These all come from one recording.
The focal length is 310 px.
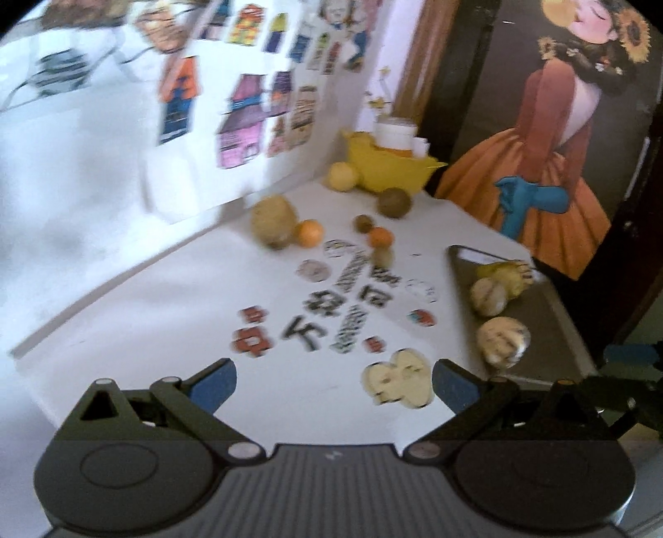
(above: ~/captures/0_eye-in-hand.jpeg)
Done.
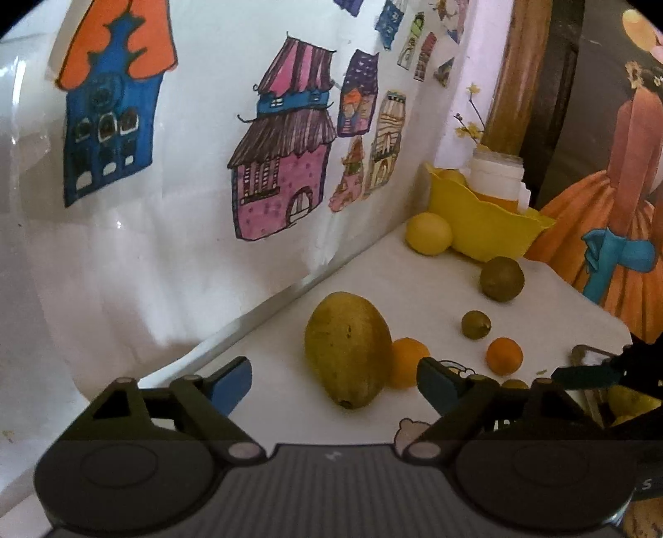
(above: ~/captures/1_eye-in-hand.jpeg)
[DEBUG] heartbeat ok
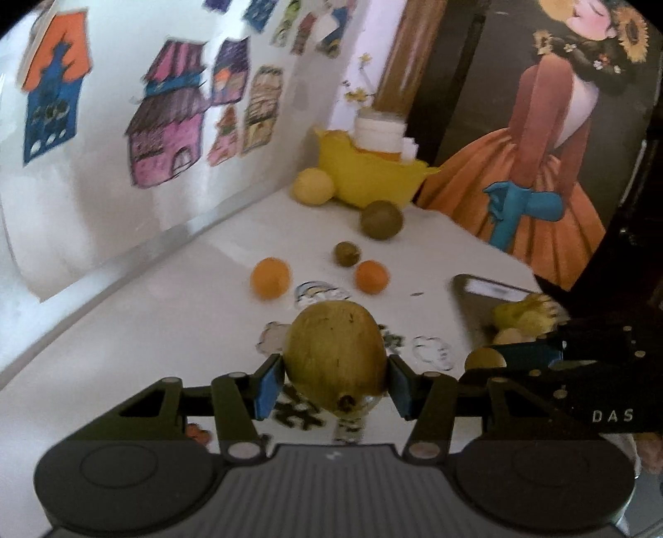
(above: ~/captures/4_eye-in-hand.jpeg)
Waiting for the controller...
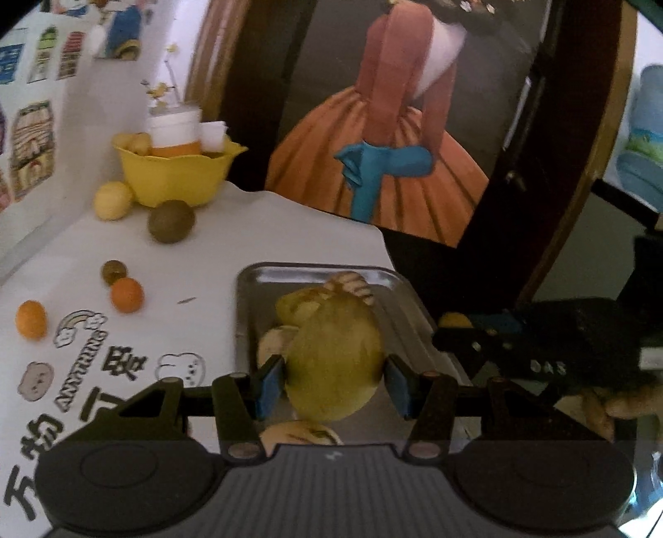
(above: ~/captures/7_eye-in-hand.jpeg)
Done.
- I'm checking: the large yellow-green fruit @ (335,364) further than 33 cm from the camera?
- no
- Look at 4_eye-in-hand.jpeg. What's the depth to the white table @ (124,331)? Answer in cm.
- 17.1 cm
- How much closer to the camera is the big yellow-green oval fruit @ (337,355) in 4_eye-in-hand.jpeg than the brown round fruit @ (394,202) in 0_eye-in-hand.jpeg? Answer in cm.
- 36.5 cm
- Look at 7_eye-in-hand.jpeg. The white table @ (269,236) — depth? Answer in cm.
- 43.2 cm
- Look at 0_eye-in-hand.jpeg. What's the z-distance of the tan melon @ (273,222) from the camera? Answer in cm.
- 32.2 cm
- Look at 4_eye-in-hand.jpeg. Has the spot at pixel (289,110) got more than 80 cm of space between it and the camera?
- no
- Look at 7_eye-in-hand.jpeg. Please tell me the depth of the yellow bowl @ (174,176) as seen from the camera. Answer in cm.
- 35.4 cm
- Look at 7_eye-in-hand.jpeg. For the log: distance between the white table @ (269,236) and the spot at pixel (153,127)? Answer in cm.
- 24.5 cm
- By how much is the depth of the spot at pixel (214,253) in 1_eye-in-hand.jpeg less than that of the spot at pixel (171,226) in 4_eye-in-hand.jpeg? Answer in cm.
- 8.6 cm
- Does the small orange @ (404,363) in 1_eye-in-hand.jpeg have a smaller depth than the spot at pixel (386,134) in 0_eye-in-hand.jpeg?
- yes
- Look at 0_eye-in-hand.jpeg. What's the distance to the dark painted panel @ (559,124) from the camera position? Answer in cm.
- 62.0 cm
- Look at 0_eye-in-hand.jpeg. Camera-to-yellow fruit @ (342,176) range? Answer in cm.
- 53.3 cm
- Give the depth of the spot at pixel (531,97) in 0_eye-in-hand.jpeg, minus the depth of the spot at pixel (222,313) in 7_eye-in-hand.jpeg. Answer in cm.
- 33.8 cm
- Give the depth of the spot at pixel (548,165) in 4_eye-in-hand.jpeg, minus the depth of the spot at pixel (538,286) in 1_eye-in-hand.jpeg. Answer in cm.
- 23.1 cm
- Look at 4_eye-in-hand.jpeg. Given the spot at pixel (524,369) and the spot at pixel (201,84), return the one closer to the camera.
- the spot at pixel (524,369)
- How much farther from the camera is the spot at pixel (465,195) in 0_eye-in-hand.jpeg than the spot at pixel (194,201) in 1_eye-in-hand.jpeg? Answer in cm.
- 74.4 cm
